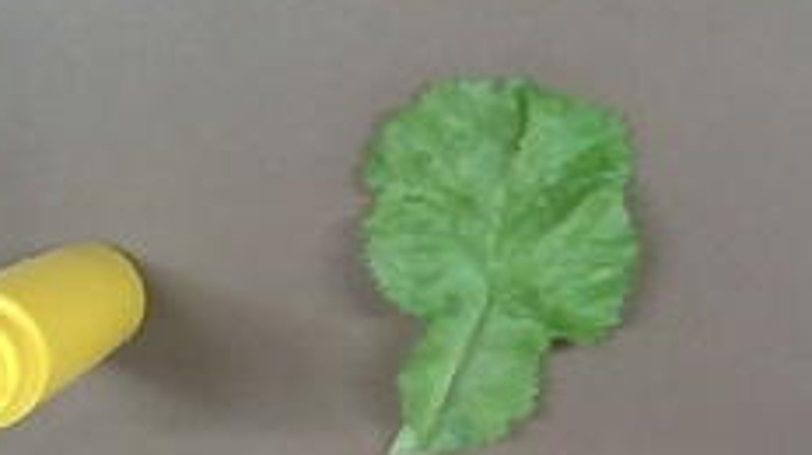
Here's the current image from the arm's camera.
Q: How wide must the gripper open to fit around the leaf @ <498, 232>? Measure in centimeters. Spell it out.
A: Ten centimetres.
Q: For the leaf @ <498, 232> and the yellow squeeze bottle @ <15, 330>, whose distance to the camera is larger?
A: The leaf.
